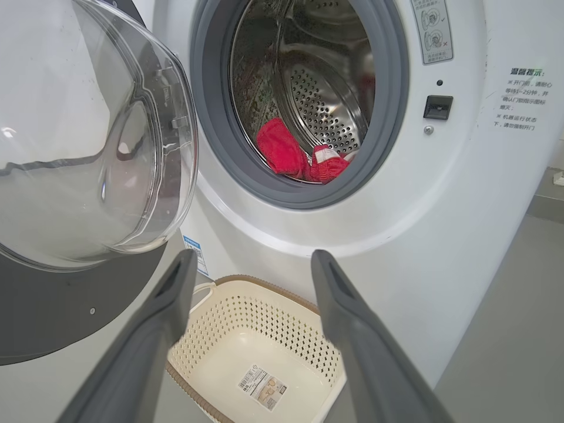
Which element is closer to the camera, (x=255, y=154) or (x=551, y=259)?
(x=255, y=154)

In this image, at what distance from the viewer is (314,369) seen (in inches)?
20.07

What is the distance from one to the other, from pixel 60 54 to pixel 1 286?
0.610ft

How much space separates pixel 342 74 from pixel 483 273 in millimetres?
530

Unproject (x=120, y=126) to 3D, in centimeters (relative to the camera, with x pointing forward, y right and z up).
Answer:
(26.0, -15.2, 8.0)

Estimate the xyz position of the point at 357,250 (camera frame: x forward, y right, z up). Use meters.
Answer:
(0.397, 0.099, -0.053)

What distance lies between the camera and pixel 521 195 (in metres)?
0.269

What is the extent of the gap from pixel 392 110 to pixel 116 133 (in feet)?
0.889

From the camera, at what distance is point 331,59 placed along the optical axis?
689mm

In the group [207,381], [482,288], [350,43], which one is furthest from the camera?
[350,43]

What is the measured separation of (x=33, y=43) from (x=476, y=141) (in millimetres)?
359

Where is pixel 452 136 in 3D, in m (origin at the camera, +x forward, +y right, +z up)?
(0.292, 0.157, 0.069)

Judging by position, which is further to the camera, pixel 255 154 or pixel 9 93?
pixel 255 154

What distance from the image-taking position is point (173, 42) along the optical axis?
0.441 meters

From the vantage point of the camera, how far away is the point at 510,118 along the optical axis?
25.1 centimetres

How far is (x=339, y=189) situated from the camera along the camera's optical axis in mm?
389

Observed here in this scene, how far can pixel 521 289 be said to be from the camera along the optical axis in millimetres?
684

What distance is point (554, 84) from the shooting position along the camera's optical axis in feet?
0.748

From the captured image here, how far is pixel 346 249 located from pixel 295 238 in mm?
93

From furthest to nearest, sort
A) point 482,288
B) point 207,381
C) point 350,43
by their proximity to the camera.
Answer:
point 350,43 → point 207,381 → point 482,288

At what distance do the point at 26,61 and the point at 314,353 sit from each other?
0.544m

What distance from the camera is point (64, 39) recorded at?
206mm

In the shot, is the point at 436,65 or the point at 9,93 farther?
the point at 436,65
